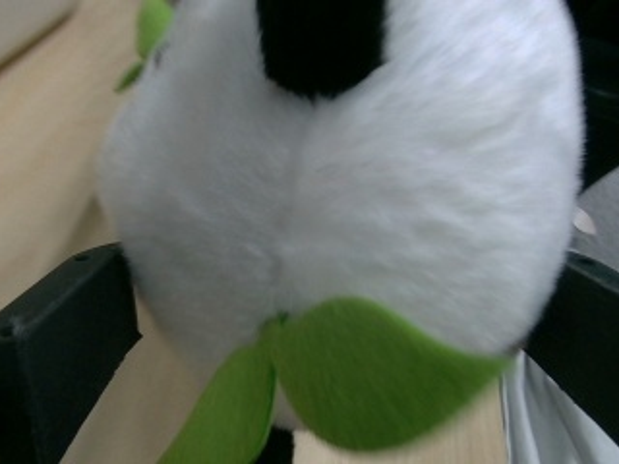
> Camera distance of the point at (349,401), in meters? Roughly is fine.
0.06 meters.
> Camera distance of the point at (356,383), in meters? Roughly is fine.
0.06 meters.
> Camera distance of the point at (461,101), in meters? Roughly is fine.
0.06 meters.
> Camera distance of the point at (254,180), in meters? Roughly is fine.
0.07 meters.
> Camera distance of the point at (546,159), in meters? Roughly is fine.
0.07 meters.
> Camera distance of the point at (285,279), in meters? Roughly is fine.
0.07 meters.
